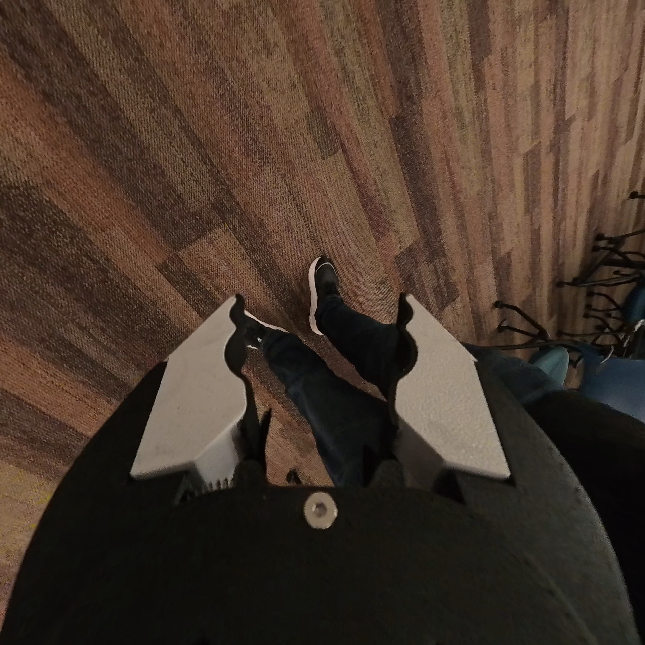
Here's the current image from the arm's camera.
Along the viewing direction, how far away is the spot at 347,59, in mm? 907 mm, roughly.
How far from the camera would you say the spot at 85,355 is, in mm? Approximately 799 mm.
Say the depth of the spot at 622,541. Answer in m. 0.233 m or so.
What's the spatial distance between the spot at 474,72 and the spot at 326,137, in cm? That's roughly 81.3 cm.
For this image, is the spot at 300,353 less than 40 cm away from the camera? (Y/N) N.
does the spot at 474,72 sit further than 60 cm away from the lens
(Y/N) Y.
